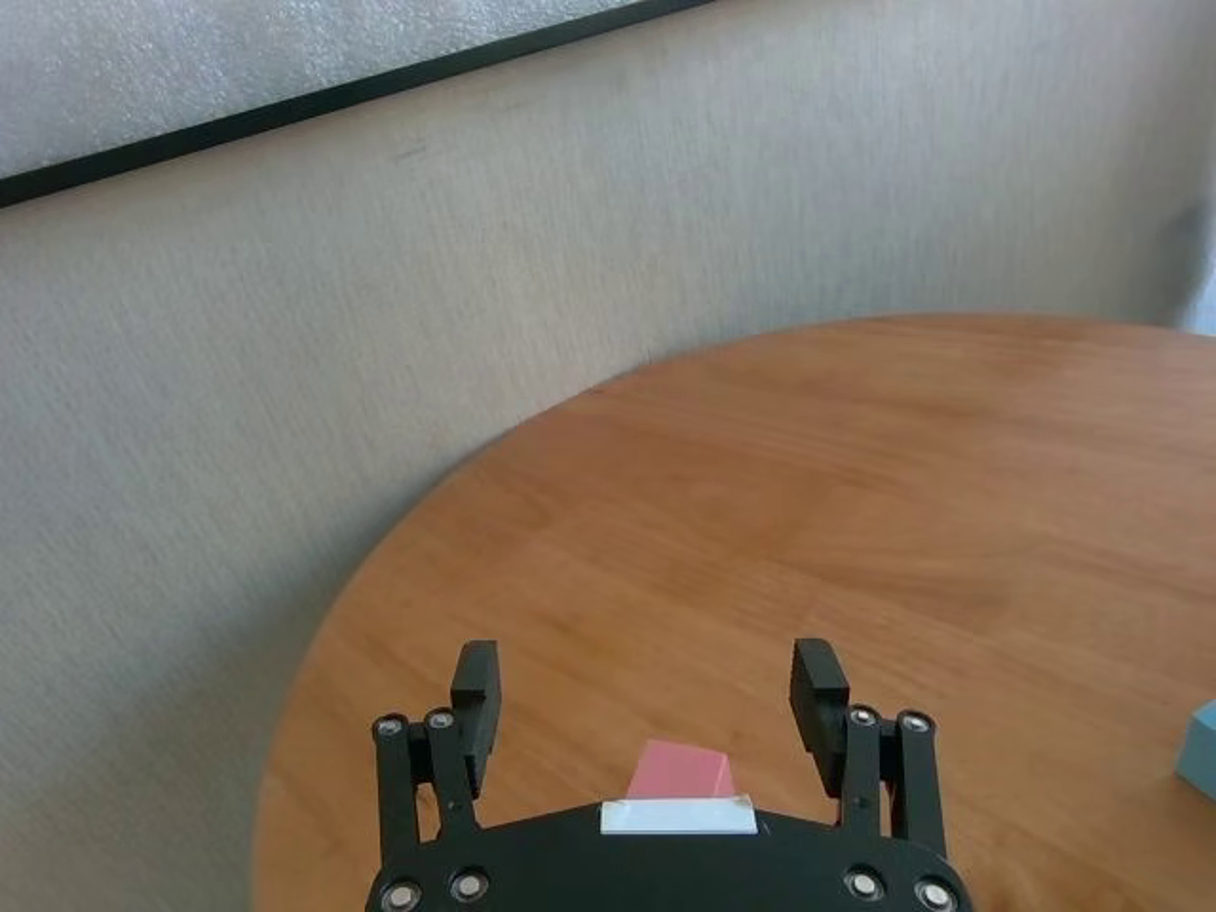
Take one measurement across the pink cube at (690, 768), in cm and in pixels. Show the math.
Real size ≈ 3.3 cm
Edge pixels: (635, 768), (730, 768)
Apparent size = 730 - 635 = 95 px
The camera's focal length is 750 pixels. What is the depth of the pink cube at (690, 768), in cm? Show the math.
Depth = focal length × real size / apparent size = 750 × 3.3 / 95 = 26.1 cm
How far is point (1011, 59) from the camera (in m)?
0.722
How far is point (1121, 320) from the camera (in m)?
1.038
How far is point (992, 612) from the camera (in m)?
0.321
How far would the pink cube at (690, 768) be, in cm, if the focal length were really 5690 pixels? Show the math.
Depth = focal length × real size / apparent size = 5690 × 3.3 / 95 = 197.7 cm
